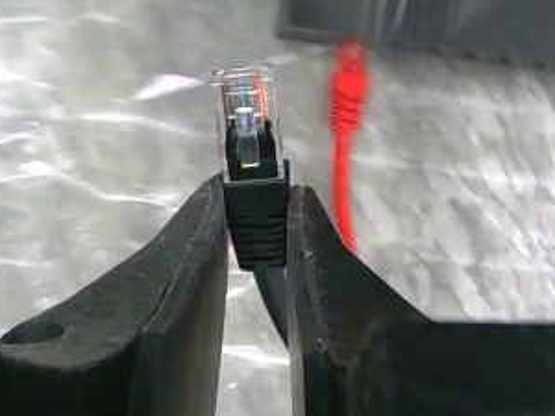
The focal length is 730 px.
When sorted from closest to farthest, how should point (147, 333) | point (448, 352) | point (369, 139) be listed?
point (448, 352), point (147, 333), point (369, 139)

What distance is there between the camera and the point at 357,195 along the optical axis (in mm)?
284

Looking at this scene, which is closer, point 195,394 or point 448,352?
point 448,352

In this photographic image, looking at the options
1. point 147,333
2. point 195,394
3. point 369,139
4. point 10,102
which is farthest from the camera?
point 369,139

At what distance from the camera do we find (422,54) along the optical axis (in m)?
0.283

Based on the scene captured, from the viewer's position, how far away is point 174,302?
88 mm

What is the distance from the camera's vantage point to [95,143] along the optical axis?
264 millimetres

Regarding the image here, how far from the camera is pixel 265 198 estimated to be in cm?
14.1

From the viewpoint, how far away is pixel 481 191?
0.293 meters

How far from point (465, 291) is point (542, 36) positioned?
10.4cm

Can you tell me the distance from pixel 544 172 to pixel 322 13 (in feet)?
0.386

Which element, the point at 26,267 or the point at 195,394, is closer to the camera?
the point at 195,394

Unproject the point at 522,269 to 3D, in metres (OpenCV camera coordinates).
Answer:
(0.099, 0.024, 0.299)

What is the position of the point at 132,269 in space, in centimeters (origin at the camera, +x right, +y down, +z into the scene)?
(-1.9, 0.8, 10.0)

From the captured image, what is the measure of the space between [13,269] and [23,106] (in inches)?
2.27

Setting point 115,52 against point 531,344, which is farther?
point 115,52

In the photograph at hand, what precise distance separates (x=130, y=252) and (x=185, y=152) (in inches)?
1.63

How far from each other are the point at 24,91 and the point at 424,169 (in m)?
0.154

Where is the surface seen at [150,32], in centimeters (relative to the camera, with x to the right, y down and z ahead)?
(-4.7, -6.5, 26.4)

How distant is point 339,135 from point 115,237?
0.091m

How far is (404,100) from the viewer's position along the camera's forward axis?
0.931 feet

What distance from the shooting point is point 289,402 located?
0.286 m

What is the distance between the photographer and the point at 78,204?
0.869 ft
